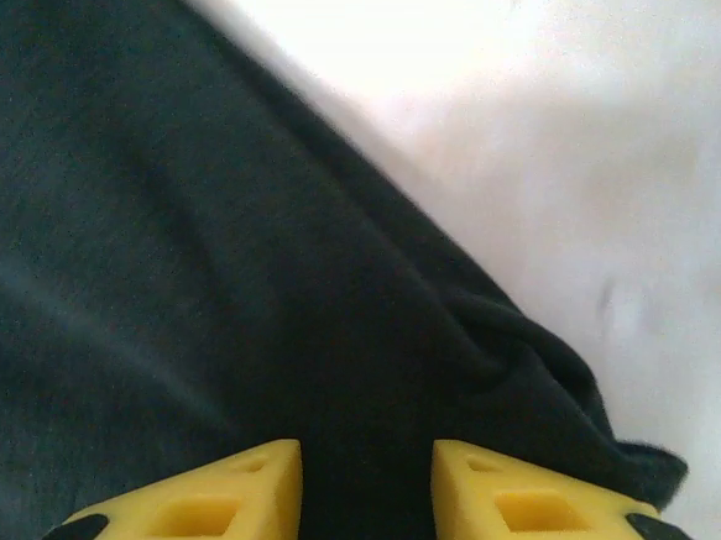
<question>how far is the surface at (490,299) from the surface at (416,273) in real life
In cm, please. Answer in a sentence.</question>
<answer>The distance separating the surface at (416,273) and the surface at (490,299) is roughly 1.5 centimetres.</answer>
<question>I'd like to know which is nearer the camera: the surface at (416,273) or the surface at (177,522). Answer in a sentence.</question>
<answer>Of the surface at (416,273) and the surface at (177,522), the camera is closer to the surface at (177,522).</answer>
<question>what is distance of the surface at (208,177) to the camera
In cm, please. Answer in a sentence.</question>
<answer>The range from the camera to the surface at (208,177) is 9.4 centimetres.</answer>
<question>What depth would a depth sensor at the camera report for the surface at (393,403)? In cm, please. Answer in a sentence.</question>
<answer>Seen from the camera, the surface at (393,403) lies at a depth of 9.1 centimetres.</answer>
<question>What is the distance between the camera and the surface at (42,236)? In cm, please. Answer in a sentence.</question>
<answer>The distance from the camera to the surface at (42,236) comes out to 9.9 centimetres.</answer>
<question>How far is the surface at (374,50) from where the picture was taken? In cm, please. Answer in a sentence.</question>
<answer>From the viewpoint of this photo, the surface at (374,50) is 9.1 centimetres away.</answer>
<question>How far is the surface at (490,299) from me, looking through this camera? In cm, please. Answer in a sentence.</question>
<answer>The photo places the surface at (490,299) at a depth of 9.0 centimetres.</answer>
